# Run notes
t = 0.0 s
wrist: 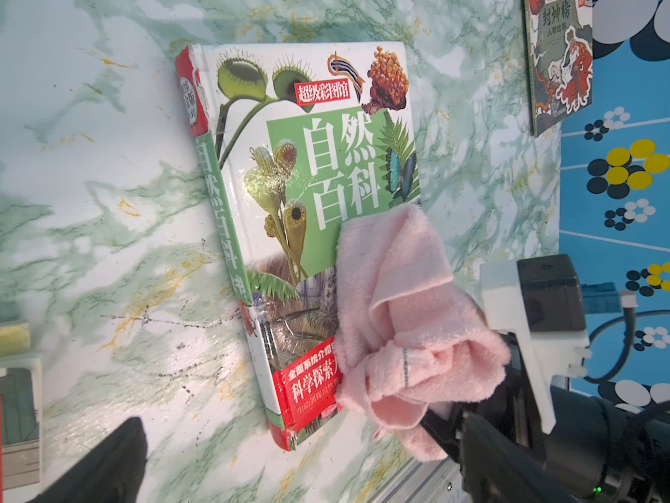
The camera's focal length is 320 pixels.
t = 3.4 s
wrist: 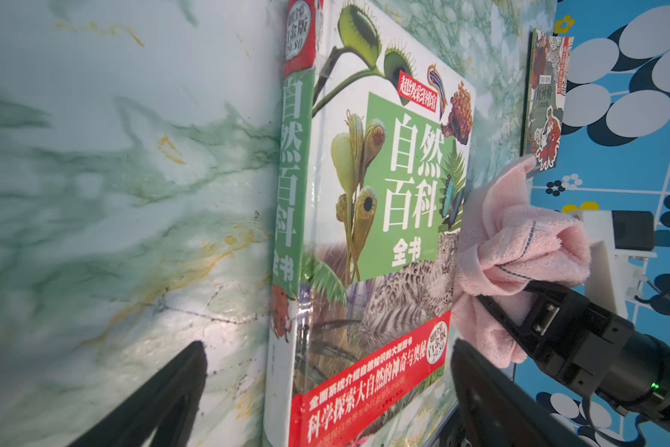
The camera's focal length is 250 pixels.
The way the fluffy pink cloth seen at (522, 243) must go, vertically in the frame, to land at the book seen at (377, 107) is up.
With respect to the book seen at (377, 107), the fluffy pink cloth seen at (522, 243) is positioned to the right in the frame.
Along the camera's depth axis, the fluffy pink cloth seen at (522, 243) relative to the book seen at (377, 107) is farther.
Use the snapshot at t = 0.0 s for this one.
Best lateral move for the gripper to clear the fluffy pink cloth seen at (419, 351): left.
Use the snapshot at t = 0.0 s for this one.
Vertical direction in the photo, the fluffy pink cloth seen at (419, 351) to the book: up.
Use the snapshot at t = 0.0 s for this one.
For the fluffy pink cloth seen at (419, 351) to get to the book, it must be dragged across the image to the left.
